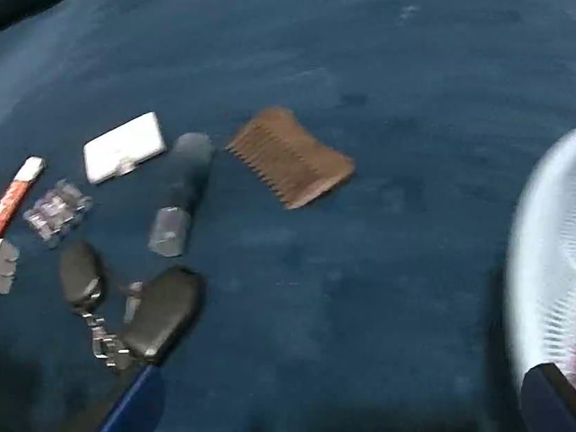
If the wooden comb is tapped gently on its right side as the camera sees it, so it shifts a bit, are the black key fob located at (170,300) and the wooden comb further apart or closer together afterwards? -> Closer together
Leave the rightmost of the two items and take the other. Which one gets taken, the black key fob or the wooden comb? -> The black key fob
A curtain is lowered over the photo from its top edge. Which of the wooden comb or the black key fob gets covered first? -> The wooden comb
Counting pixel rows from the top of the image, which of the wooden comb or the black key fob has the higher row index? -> The black key fob
